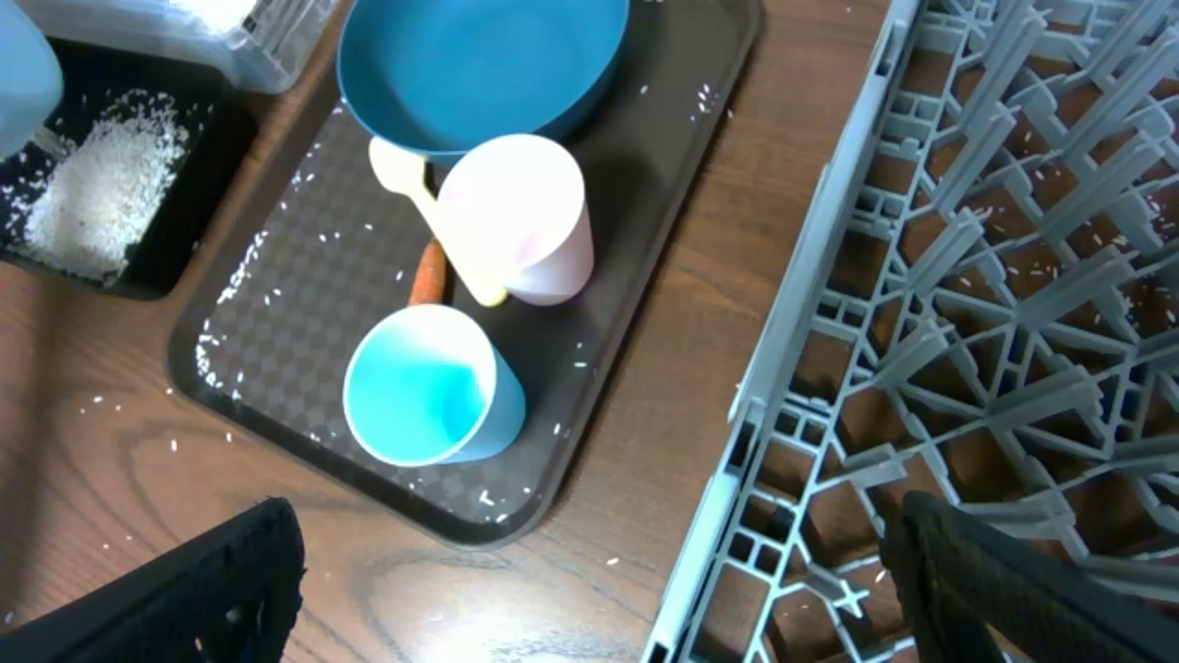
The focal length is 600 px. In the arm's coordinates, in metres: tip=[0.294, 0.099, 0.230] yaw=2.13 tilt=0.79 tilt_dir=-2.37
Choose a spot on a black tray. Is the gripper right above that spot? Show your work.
Black tray: at (280, 343)
Spot straight below the gripper: (680, 544)
Offset right in the image ≈ -0.258 m
Offset up in the image ≈ 0.126 m
Image right, in the arm's axes = (cos(yaw), sin(yaw)) = (cos(2.13), sin(2.13)) = (-0.531, 0.848)
Image up, in the arm's axes = (-sin(yaw), cos(yaw)) = (-0.848, -0.531)
Move = offset right · image right + offset up · image up = -0.258 · (-0.531, 0.848) + 0.126 · (-0.848, -0.531) = (0.030, -0.286) m
Goal = tip + move = (0.294, 0.099) + (0.030, -0.286) = (0.324, -0.187) m
Distance to move = √(0.030² + (-0.286)²) = 0.288 m
Lined up (within 0.02 m)? 0.288 ≥ 0.02, so no
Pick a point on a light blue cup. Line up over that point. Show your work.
Light blue cup: at (431, 385)
Spot straight below the gripper: (680, 544)
Offset right in the image ≈ -0.132 m
Offset up in the image ≈ 0.085 m
Image right, in the arm's axes = (cos(yaw), sin(yaw)) = (cos(2.13), sin(2.13)) = (-0.531, 0.848)
Image up, in the arm's axes = (-sin(yaw), cos(yaw)) = (-0.848, -0.531)
Move = offset right · image right + offset up · image up = -0.132 · (-0.531, 0.848) + 0.085 · (-0.848, -0.531) = (-0.002, -0.157) m
Goal = tip + move = (0.294, 0.099) + (-0.002, -0.157) = (0.292, -0.058) m
Distance to move = √((-0.002)² + (-0.157)²) = 0.157 m
Lined up before moving (within 0.02 m)? 0.157 ≥ 0.02, so no
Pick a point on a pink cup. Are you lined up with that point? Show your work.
Pink cup: at (513, 186)
Spot straight below the gripper: (680, 544)
Offset right in the image ≈ -0.078 m
Offset up in the image ≈ 0.187 m
Image right, in the arm's axes = (cos(yaw), sin(yaw)) = (cos(2.13), sin(2.13)) = (-0.531, 0.848)
Image up, in the arm's axes = (-sin(yaw), cos(yaw)) = (-0.848, -0.531)
Move = offset right · image right + offset up · image up = -0.078 · (-0.531, 0.848) + 0.187 · (-0.848, -0.531) = (-0.117, -0.165) m
Goal = tip + move = (0.294, 0.099) + (-0.117, -0.165) = (0.177, -0.066) m
Distance to move = √((-0.117)² + (-0.165)²) = 0.202 m
Lined up (within 0.02 m)? 0.202 ≥ 0.02, so no
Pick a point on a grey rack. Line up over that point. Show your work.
Grey rack: at (1001, 380)
Spot straight below the gripper: (680, 544)
Offset right in the image ≈ 0.162 m
Offset up in the image ≈ 0.076 m
Image right, in the arm's axes = (cos(yaw), sin(yaw)) = (cos(2.13), sin(2.13)) = (-0.531, 0.848)
Image up, in the arm's axes = (-sin(yaw), cos(yaw)) = (-0.848, -0.531)
Move = offset right · image right + offset up · image up = 0.162 · (-0.531, 0.848) + 0.076 · (-0.848, -0.531) = (-0.150, 0.097) m
Goal = tip + move = (0.294, 0.099) + (-0.150, 0.097) = (0.144, 0.196) m
Distance to move = √((-0.150)² + 0.097²) = 0.179 m
Lined up before moving (within 0.02 m)? 0.179 ≥ 0.02, so no
